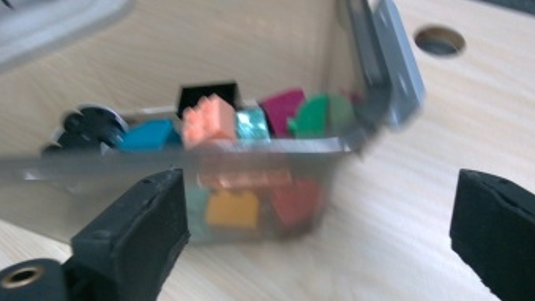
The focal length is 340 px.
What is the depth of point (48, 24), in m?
0.384
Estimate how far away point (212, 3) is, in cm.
39.5
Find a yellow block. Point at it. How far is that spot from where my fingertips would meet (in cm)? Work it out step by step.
Where the fingertips would meet: at (316, 183), depth ~ 11.2 cm
Yellow block: at (232, 207), depth ~ 18.5 cm
Forward = object depth - fingertip depth = 18.5 - 11.2 = 7.3 cm
Right of the fingertips ~ -4.0 cm
Down from the fingertips ~ 1.7 cm
Straight-line distance = sqrt(forward**2 + right**2 + down**2) = sqrt(7.3**2 + (-4.0)**2 + 1.7**2) = 8.5 cm
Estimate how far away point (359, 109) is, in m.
0.133
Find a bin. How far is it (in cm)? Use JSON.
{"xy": [280, 32], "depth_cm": 36.1}
